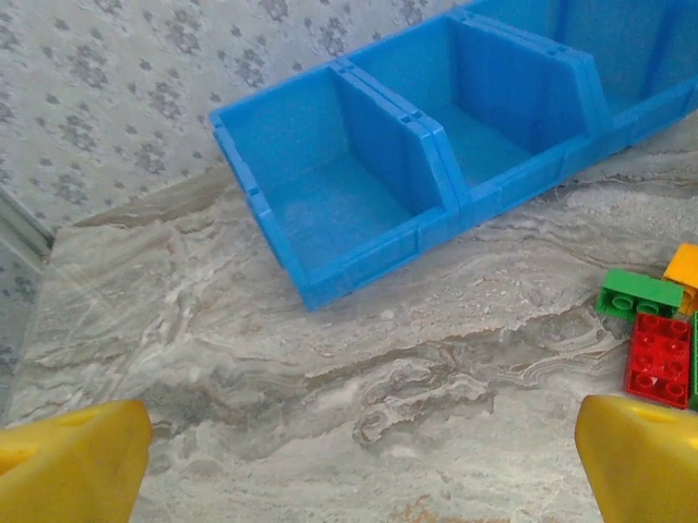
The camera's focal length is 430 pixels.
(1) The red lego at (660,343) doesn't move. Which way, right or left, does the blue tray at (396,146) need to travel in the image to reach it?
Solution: Right
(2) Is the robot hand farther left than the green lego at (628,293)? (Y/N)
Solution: Y
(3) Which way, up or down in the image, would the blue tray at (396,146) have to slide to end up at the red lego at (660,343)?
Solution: Down
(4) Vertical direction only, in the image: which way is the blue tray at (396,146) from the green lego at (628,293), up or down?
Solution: Up
